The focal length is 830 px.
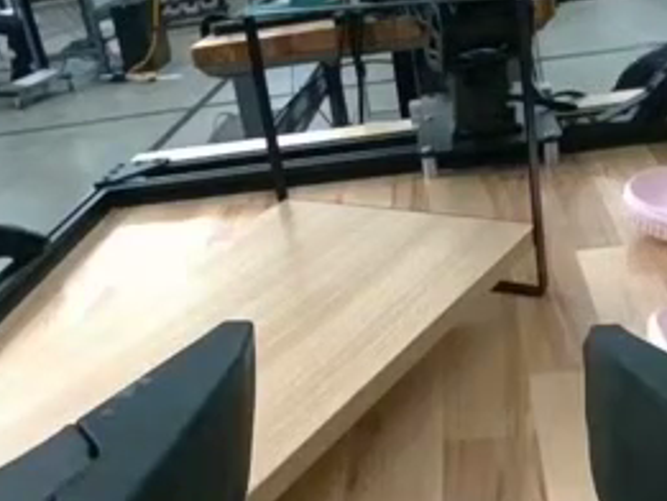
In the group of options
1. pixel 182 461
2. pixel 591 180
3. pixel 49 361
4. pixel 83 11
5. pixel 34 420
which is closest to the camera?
pixel 182 461

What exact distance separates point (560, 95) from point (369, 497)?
1.682 feet

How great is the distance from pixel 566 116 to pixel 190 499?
719 mm

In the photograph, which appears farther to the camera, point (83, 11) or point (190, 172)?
point (83, 11)

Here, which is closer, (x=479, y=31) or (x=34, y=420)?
(x=34, y=420)

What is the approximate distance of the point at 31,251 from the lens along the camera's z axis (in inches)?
26.57

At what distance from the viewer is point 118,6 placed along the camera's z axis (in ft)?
15.067

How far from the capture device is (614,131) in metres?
0.724

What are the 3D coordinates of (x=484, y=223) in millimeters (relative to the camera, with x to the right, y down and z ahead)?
(92, -17, 500)

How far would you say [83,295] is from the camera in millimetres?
631

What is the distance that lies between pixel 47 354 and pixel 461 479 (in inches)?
9.11

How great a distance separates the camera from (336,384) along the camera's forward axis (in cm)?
37.2

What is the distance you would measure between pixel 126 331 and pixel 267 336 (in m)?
0.089

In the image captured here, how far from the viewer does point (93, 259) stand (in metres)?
0.697

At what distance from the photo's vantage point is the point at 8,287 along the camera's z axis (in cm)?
63.5

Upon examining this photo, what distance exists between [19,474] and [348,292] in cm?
38.6

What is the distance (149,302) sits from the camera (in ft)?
1.603

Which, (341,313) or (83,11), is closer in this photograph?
(341,313)

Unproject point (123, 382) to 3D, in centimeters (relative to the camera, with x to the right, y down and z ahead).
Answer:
(-10.2, 6.4, 40.7)

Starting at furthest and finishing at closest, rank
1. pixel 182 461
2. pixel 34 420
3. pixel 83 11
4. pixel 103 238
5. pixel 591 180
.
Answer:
pixel 83 11 → pixel 103 238 → pixel 591 180 → pixel 34 420 → pixel 182 461

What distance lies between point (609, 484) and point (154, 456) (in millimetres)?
53

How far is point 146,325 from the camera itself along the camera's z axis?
1.507 ft

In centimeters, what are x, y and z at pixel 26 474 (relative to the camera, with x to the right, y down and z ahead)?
(-2.5, 1.8, 6.7)
